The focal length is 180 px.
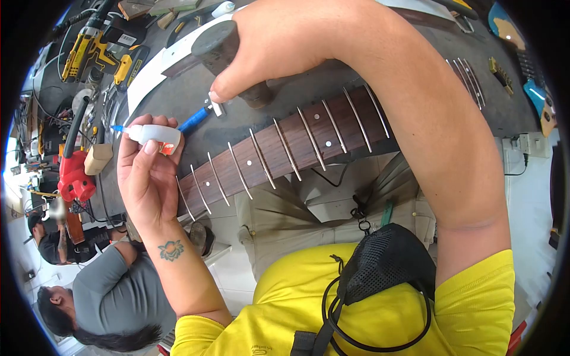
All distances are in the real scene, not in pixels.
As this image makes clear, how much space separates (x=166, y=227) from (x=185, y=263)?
0.227 ft

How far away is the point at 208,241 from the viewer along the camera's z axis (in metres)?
1.109

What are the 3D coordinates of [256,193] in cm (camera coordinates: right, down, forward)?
(-7.4, 1.5, 45.8)

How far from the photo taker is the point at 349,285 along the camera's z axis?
19.0cm

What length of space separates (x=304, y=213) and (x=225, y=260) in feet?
2.974

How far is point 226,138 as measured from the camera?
0.715 ft

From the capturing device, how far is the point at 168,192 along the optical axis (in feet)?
0.682

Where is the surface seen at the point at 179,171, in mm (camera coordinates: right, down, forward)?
(-162, -24, 245)

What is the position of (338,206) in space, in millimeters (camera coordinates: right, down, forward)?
(282, 105, 952)

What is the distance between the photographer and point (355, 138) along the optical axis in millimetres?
163

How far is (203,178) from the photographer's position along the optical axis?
0.701 feet

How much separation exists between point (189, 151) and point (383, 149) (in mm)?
251

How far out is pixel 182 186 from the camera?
0.226 m

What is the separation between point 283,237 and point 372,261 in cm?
26.0

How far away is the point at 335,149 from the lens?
0.557ft

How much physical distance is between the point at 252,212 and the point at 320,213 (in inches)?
22.99

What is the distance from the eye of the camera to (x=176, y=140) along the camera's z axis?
0.576 ft
